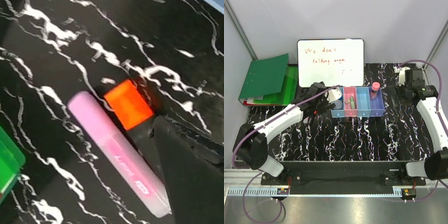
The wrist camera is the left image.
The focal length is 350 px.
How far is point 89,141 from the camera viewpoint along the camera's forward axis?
1.062 feet

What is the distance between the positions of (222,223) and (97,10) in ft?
0.724

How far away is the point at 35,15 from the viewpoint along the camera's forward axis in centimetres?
31.5

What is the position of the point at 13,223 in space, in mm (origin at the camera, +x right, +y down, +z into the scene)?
(-116, 130, 409)

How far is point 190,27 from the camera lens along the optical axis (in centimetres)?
25.4

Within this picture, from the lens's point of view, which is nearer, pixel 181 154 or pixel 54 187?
pixel 181 154

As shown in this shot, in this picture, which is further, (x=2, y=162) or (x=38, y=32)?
(x=2, y=162)

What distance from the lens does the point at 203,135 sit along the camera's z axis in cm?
27.2

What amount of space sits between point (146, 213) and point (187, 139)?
0.686 feet

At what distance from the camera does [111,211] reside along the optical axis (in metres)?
0.332

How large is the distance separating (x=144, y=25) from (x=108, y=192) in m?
0.154

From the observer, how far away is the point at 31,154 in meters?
0.364

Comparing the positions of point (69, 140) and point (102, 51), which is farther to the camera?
point (69, 140)

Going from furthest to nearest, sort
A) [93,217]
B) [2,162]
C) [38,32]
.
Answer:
1. [2,162]
2. [93,217]
3. [38,32]

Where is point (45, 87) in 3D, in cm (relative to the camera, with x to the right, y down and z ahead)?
(-6.4, -2.4, 33.2)

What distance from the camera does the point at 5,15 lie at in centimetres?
33.2

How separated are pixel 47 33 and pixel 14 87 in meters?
0.073

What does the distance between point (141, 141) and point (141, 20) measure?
0.093 m

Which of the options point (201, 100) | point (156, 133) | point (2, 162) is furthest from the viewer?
point (2, 162)

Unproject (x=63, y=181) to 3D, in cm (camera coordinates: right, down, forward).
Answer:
(-4.9, 6.9, 35.2)

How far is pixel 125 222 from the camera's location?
0.328 metres

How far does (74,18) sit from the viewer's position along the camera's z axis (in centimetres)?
29.7
